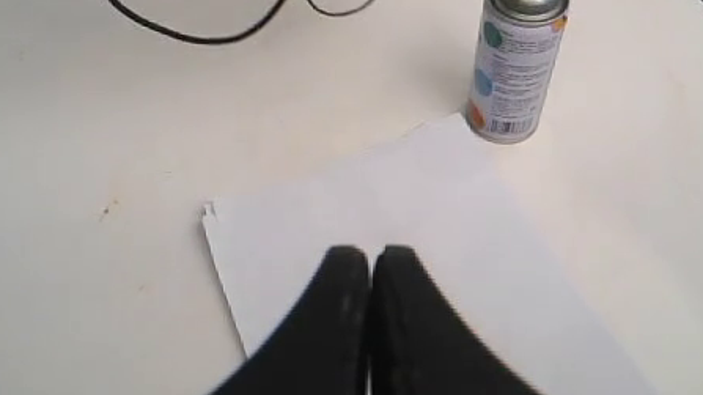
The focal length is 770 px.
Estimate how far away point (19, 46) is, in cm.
70.8
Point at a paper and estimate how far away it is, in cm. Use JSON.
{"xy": [428, 192], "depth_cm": 59.9}
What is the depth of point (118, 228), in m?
0.58
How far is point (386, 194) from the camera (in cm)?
59.8
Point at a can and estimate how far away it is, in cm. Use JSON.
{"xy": [522, 24], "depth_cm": 54.4}
